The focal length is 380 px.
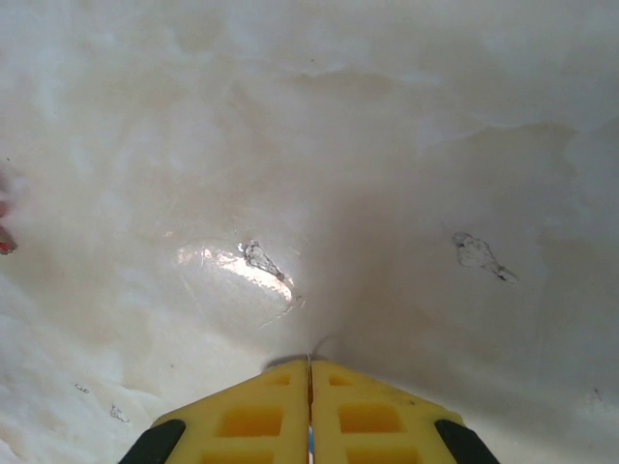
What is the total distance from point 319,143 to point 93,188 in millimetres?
66

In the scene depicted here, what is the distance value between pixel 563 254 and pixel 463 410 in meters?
0.05

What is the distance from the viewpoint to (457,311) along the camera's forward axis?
90mm

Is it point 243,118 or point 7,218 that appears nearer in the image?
point 243,118

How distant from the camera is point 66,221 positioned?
0.363 feet

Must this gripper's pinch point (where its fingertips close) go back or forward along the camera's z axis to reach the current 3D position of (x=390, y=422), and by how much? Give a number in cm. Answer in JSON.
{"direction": "back", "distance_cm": 2.3}

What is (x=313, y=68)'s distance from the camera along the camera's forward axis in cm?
8.3

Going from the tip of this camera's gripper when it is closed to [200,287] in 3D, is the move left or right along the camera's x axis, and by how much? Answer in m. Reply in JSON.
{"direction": "left", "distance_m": 0.031}

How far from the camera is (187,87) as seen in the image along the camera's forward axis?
0.298ft

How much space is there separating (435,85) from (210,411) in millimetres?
77

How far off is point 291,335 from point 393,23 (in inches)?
3.08

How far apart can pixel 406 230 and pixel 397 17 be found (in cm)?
4.5

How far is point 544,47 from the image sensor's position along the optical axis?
0.07m

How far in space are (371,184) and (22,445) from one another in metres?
0.17

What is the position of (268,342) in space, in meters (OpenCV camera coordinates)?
(-0.011, 0.030, 0.106)

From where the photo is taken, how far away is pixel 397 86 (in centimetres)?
8.0

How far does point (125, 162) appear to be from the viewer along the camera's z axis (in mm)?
100

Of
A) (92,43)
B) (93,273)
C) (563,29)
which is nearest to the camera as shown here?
(563,29)

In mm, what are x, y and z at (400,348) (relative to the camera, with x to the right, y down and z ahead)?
(23, 29, 97)

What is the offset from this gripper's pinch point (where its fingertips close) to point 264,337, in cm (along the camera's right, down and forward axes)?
(-1.3, -0.7, 1.2)

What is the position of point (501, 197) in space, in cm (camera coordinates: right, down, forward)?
(4.1, -0.8, 8.1)

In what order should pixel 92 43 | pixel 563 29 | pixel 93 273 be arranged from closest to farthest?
1. pixel 563 29
2. pixel 92 43
3. pixel 93 273

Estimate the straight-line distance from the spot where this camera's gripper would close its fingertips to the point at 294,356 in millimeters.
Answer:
13

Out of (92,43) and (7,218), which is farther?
(7,218)

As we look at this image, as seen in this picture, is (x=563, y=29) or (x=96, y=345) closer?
(x=563, y=29)

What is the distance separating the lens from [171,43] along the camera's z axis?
8.9 cm

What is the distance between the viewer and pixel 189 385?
0.383 ft
